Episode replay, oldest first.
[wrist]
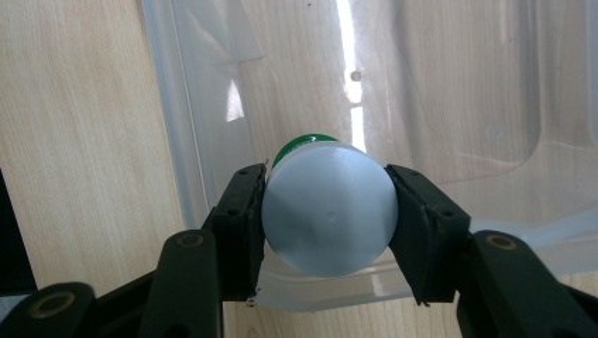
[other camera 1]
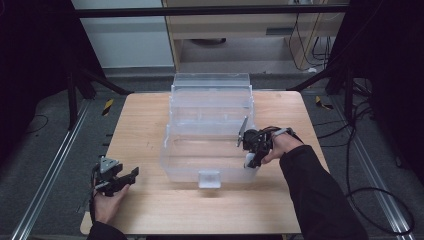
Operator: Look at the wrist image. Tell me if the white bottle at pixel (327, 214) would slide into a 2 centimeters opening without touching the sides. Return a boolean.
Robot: false
